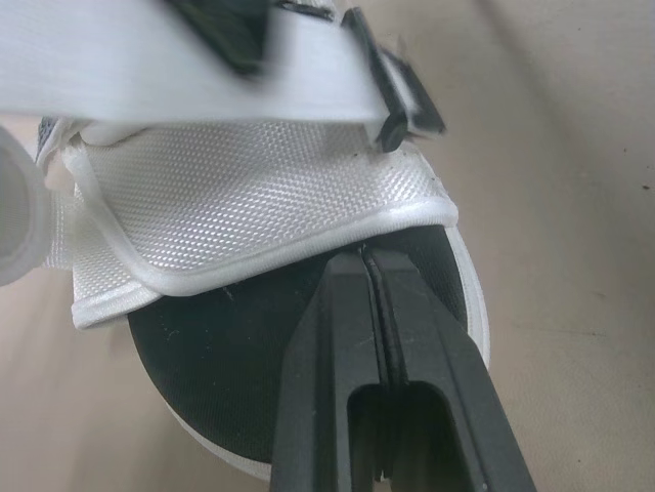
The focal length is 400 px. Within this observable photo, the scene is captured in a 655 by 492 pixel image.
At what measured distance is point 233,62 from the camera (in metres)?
0.07

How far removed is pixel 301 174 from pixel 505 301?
6.5cm

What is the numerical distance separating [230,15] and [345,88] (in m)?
0.03

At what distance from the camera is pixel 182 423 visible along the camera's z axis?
0.12m

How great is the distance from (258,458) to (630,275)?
0.10m

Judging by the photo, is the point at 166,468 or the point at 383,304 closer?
the point at 383,304

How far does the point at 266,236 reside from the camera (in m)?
0.09

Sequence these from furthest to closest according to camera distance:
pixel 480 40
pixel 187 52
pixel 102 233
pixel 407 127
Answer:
pixel 480 40
pixel 102 233
pixel 407 127
pixel 187 52

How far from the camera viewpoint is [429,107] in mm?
94

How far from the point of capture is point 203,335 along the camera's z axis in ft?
0.33

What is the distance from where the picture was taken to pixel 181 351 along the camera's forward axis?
0.335 feet

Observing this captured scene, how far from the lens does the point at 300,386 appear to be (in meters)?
0.06

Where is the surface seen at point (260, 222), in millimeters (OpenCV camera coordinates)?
(-16, -5, 96)

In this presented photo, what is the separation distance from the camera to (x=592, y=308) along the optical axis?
102 mm

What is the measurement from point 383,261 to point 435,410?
31 mm

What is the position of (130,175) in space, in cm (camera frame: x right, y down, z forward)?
(-5.6, -1.9, 11.2)

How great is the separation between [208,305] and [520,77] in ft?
0.45

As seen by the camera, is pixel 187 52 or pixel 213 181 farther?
pixel 213 181

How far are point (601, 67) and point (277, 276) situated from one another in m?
0.14

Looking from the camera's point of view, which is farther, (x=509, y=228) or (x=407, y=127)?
(x=509, y=228)

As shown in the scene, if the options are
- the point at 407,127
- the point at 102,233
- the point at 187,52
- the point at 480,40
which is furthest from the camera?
the point at 480,40

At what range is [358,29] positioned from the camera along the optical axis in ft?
0.28

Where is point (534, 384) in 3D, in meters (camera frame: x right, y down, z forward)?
(0.050, 0.035, 0.098)
